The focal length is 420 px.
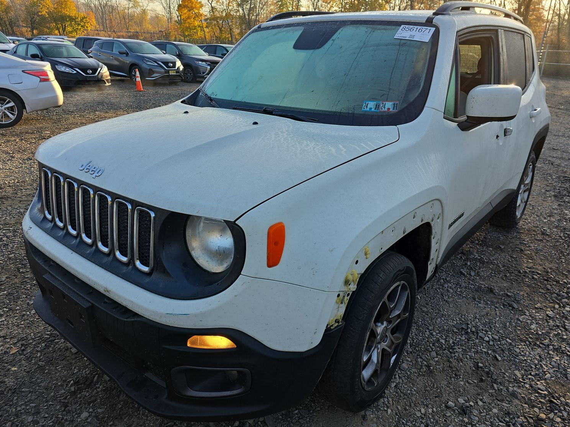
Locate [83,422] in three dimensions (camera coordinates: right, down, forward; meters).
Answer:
(-0.97, 1.02, 2.04)

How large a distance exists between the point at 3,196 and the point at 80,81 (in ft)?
29.8

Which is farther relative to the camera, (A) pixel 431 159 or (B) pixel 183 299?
(A) pixel 431 159

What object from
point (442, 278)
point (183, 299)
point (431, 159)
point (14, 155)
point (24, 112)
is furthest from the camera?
point (24, 112)

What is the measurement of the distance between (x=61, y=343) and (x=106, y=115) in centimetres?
816

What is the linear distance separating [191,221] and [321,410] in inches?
50.2

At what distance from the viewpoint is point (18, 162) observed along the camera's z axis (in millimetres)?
6066

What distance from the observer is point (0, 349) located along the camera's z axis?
8.17 ft

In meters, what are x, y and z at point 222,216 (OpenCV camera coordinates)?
(-0.22, 0.01, 1.44)

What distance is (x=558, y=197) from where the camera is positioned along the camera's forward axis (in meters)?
5.43

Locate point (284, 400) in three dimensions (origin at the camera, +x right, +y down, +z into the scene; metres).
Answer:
(0.00, 0.74, 1.65)

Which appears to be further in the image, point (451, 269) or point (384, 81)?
point (451, 269)

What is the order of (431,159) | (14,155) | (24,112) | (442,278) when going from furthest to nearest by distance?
(24,112)
(14,155)
(442,278)
(431,159)

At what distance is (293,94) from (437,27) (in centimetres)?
93

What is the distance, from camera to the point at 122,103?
37.0 ft

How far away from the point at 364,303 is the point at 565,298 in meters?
2.35

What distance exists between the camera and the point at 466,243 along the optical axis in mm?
4070

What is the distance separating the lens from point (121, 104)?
36.4ft

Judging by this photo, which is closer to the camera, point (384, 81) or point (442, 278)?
point (384, 81)

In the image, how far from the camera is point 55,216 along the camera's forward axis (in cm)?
203

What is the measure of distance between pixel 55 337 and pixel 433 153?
97.7 inches

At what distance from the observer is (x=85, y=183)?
1.79 metres

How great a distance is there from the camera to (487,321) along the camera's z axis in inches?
114
